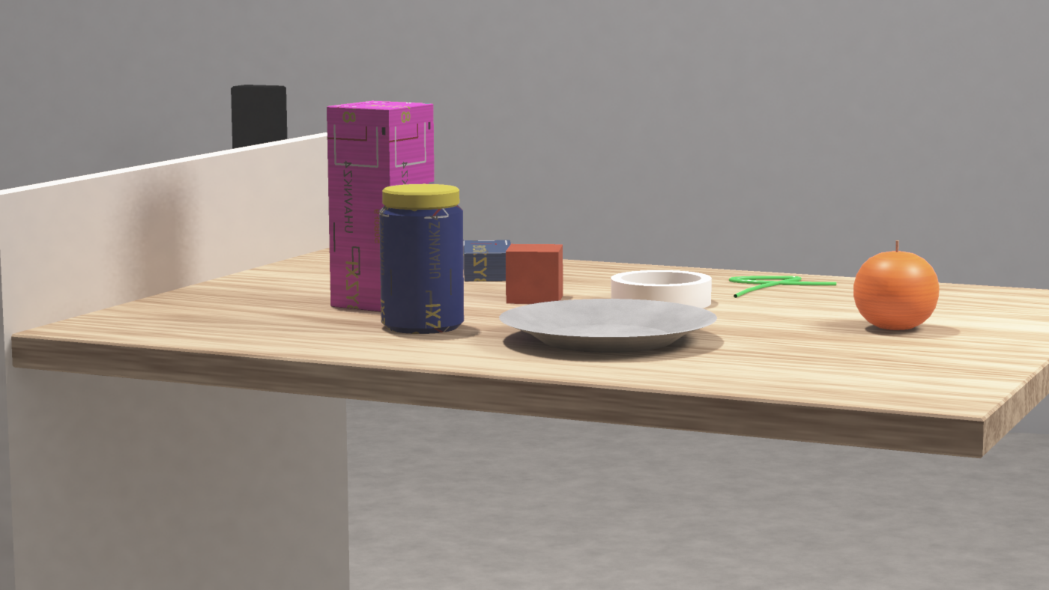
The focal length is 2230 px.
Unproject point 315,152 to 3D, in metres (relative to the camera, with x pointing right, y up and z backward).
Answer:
(-0.228, 0.155, -2.426)

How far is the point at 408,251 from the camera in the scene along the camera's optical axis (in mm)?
1932

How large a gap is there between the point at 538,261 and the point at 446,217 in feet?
0.589

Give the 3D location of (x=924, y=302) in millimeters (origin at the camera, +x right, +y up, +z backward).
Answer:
(345, -6, -1925)

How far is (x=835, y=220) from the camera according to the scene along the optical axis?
520.0 cm

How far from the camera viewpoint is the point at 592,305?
6.540 feet

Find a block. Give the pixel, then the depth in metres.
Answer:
(533, 273), 2.093 metres

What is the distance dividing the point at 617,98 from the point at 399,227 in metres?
3.398

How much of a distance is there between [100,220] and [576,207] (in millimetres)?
3334

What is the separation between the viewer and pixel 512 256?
6.866 feet

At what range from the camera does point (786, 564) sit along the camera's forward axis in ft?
13.530

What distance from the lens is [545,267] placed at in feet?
6.861

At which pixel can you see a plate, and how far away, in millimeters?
[608,323], 1968 millimeters

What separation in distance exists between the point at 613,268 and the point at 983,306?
41.3cm

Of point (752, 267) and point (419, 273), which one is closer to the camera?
point (419, 273)

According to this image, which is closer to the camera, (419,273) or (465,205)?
(419,273)

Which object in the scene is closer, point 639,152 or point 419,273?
point 419,273

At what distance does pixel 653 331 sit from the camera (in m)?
1.934

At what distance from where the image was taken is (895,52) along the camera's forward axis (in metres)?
5.100
